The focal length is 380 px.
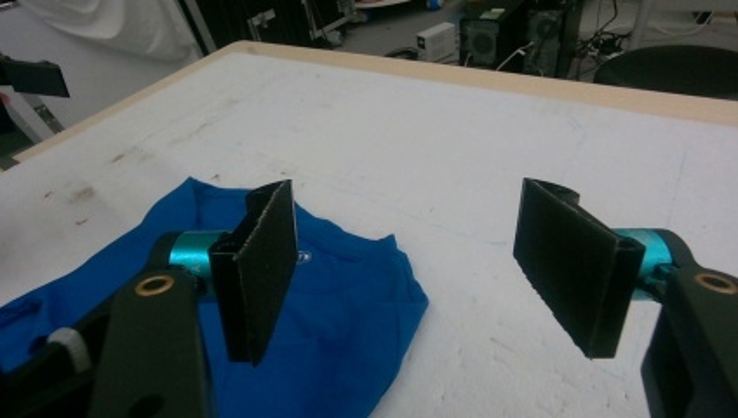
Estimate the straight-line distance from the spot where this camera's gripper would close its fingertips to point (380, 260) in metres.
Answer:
0.14

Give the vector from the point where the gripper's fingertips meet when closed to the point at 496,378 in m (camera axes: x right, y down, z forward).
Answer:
(0.059, 0.083, 0.085)

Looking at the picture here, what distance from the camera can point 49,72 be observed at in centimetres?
28.0

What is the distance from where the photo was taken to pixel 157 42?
1.72 meters

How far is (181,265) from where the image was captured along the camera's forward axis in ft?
0.26

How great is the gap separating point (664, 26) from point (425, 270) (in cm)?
231.4

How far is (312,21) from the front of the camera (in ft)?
7.21

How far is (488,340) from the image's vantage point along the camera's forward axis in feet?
0.70

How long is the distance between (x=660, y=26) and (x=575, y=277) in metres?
2.42

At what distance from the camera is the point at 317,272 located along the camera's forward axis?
0.27m

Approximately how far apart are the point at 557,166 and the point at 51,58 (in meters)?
1.93

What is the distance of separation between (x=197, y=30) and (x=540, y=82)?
1855 mm

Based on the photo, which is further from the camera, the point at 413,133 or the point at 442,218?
the point at 413,133

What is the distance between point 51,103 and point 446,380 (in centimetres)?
197.5

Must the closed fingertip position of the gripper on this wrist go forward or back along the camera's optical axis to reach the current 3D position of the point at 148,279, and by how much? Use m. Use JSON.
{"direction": "back", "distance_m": 0.044}

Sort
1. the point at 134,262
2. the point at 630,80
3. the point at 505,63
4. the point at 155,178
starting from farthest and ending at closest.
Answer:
the point at 505,63, the point at 630,80, the point at 155,178, the point at 134,262

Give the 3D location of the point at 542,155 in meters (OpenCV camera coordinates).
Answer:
(0.146, -0.044, 0.318)

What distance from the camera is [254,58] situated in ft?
2.06

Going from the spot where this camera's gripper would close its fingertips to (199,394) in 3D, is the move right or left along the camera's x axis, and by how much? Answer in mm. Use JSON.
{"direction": "left", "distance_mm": 30}

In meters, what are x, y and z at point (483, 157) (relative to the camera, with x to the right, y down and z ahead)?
(0.100, -0.044, 0.331)

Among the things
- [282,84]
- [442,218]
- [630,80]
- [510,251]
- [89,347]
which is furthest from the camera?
[630,80]

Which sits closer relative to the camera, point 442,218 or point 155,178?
point 442,218

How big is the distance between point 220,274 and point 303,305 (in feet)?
0.61

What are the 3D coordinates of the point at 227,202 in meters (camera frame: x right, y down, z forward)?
(-0.129, -0.005, 0.346)

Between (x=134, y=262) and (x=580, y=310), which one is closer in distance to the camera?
(x=580, y=310)

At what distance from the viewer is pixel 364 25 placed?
2.67 meters

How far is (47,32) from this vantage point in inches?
57.44
